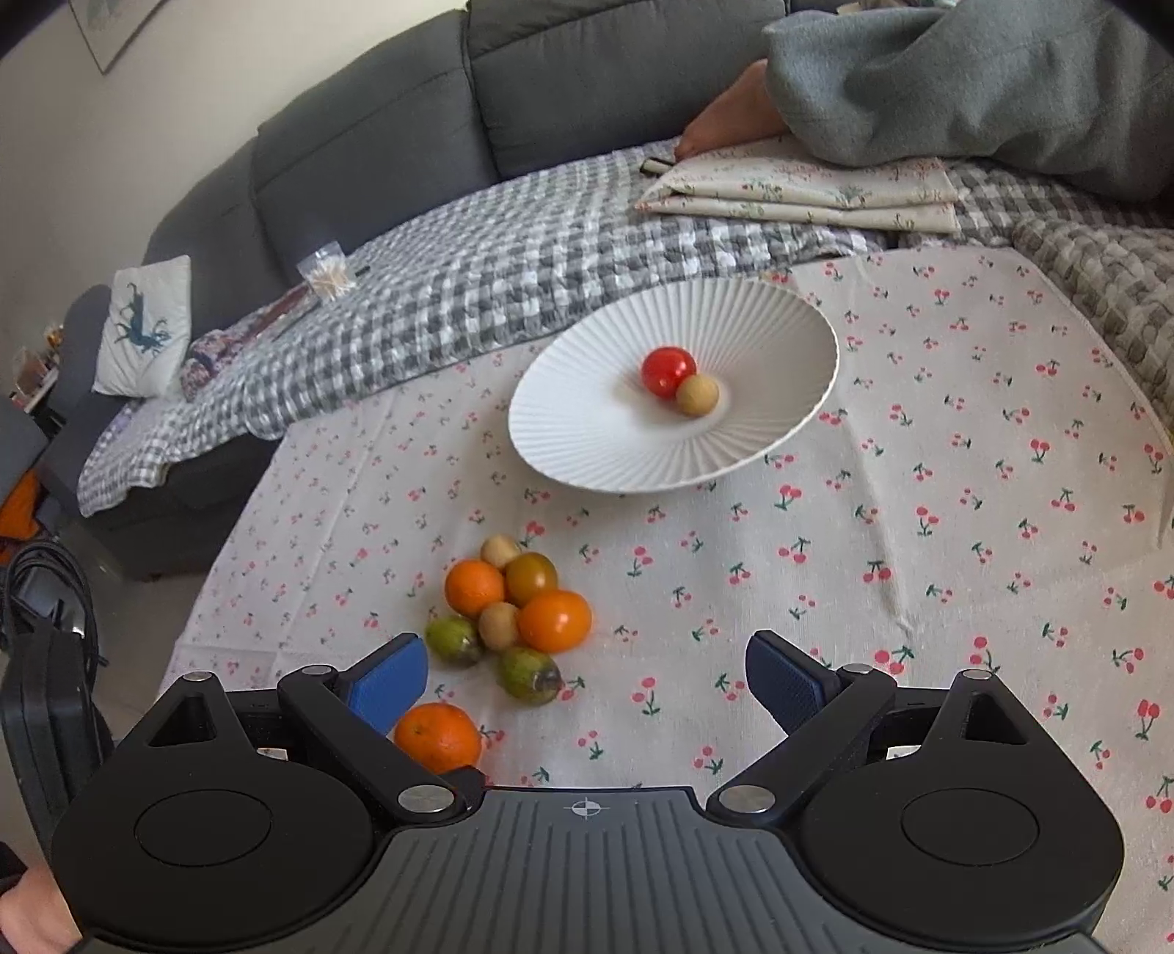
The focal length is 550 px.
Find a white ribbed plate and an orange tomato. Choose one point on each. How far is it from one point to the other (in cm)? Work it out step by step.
White ribbed plate: at (585, 422), depth ≈ 36.6 cm
Orange tomato: at (556, 621), depth ≈ 26.3 cm
Offset in the image plane ≈ 11.3 cm
Depth offset = 36.6 - 26.3 = 10.3 cm
Distance = √(offset in the image plane² + depth offset²) = √(11.3² + 10.3²) = 15.3 cm
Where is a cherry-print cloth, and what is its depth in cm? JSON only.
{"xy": [972, 505], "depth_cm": 23.3}
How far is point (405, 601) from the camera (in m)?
0.348
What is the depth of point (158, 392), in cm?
108.4
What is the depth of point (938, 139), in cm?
34.2
